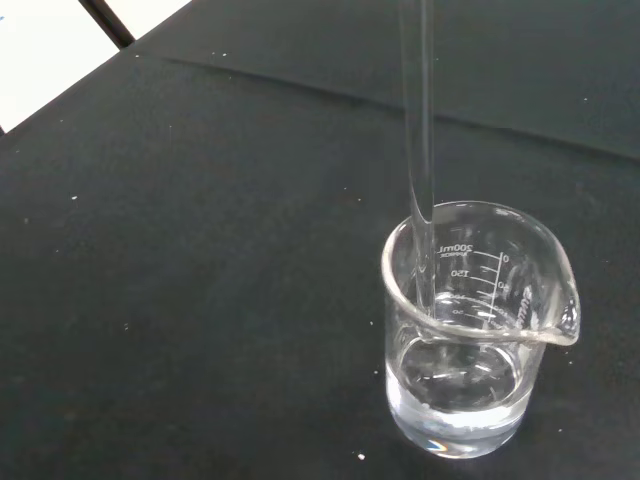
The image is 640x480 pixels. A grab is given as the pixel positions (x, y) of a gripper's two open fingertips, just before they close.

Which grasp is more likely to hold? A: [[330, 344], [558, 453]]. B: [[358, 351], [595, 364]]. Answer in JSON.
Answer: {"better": "B", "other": "slips"}

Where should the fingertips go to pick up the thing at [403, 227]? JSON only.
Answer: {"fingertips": [[363, 325], [577, 366]]}

